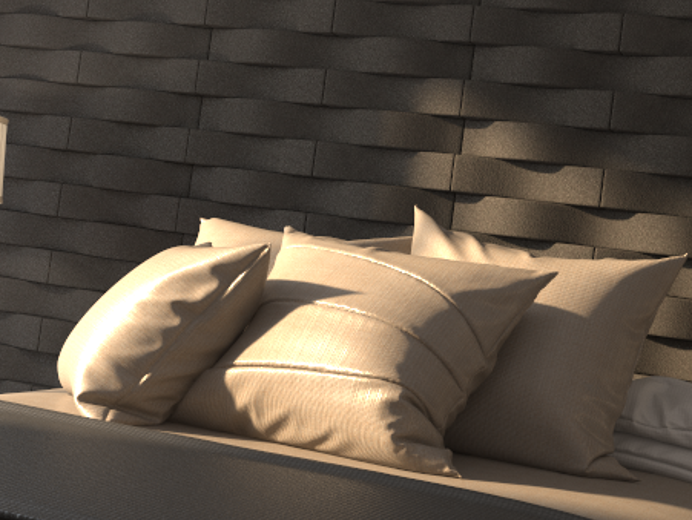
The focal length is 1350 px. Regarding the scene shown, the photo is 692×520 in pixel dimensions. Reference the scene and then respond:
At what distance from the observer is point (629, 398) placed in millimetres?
2908

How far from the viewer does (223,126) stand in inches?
150

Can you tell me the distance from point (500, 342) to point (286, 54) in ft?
4.56

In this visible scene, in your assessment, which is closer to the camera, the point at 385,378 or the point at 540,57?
the point at 385,378

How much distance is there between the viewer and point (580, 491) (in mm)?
2441

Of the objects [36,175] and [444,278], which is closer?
[444,278]

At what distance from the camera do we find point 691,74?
10.8 feet

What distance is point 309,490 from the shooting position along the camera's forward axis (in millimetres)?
2002

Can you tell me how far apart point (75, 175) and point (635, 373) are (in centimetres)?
175

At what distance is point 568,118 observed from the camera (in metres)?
3.44

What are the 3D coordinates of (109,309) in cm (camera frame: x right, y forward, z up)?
(-46, 267, -9)

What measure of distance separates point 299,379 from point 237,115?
1441mm

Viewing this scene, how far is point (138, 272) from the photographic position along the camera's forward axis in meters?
2.74

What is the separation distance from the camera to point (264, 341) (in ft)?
8.50

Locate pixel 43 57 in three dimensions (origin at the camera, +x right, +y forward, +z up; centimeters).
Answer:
(-91, 408, 61)

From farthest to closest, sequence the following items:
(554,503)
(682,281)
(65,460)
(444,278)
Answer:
(682,281) > (444,278) > (554,503) > (65,460)

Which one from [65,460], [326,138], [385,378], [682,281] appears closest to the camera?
[65,460]

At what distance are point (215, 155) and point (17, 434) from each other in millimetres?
1747

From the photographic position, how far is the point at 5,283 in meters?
4.06

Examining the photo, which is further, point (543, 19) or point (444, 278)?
point (543, 19)

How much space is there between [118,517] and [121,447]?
47cm

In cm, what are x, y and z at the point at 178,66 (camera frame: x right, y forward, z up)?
(-48, 388, 56)

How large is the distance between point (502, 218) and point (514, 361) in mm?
826
